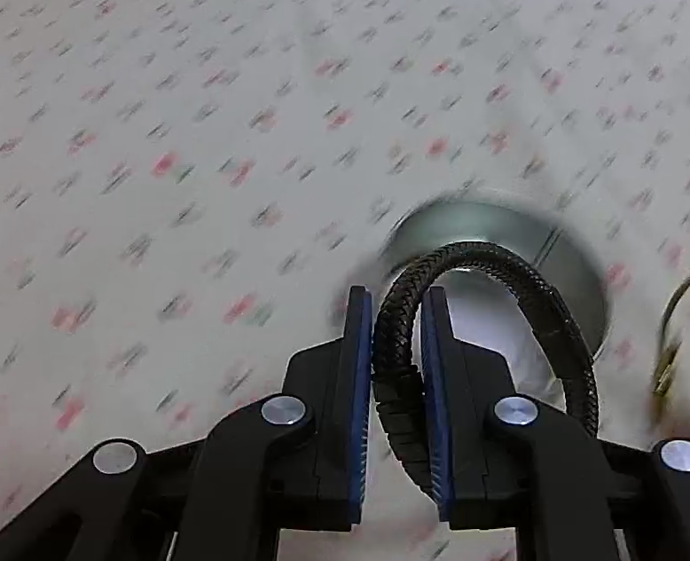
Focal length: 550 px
### What distance is the spot at pixel [280, 326] from the camera at?
About 0.241m.

### Report the depth value at the spot at pixel [612, 191].
About 0.295m.

### The spot at pixel [259, 96] is how far from the camera?
About 0.314m.

### Measure how far the spot at pixel [642, 475] and the spot at pixel [273, 151] are from each other.
About 0.260m.

### camera distance: the spot at pixel [300, 424] less than the spot at pixel [443, 534]?
Yes.

### What's the distance from my viewpoint to the spot at pixel [273, 151]?
About 0.294m.

### What's the range from the camera to the spot at pixel [642, 475]?
About 0.070m.

